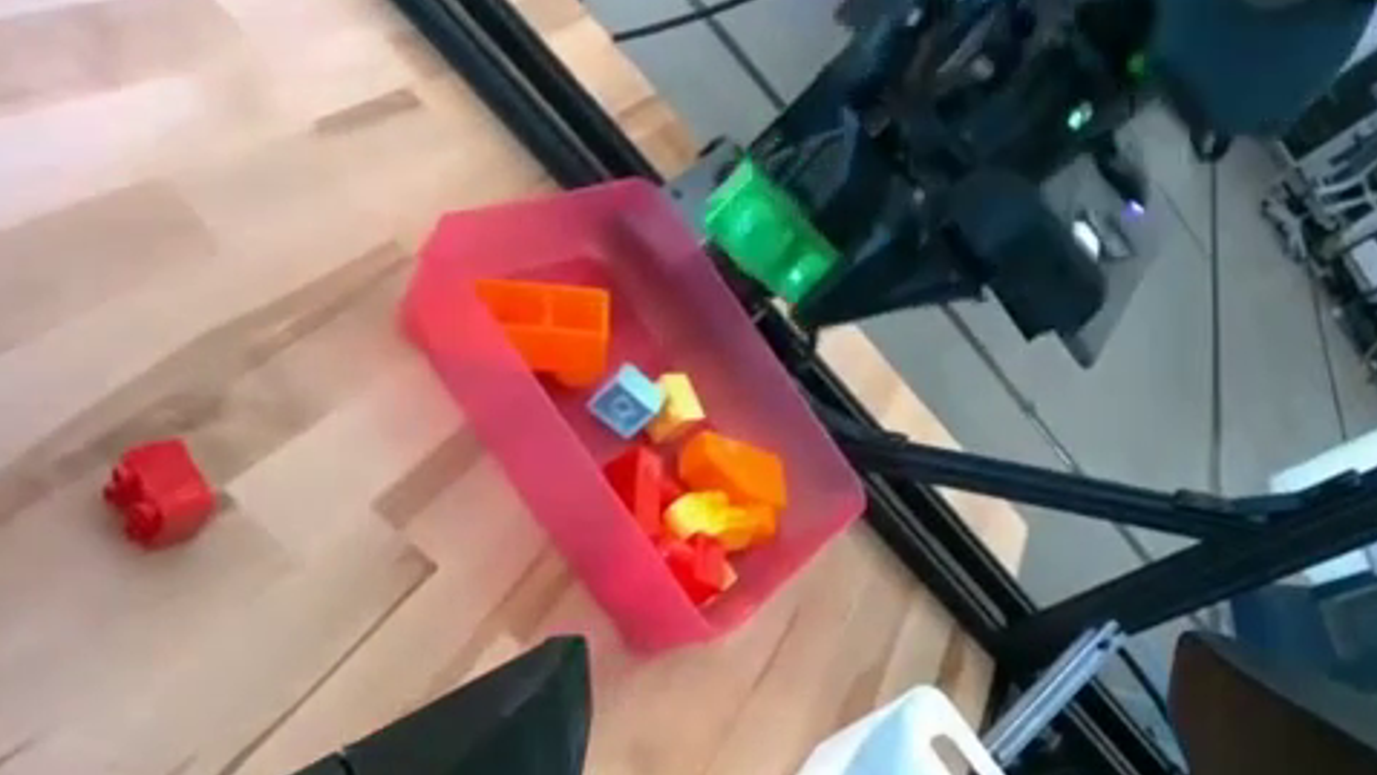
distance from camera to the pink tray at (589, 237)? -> It's 60.6 cm away.
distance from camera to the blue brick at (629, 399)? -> It's 54.7 cm away.
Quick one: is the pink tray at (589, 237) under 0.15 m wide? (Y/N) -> N
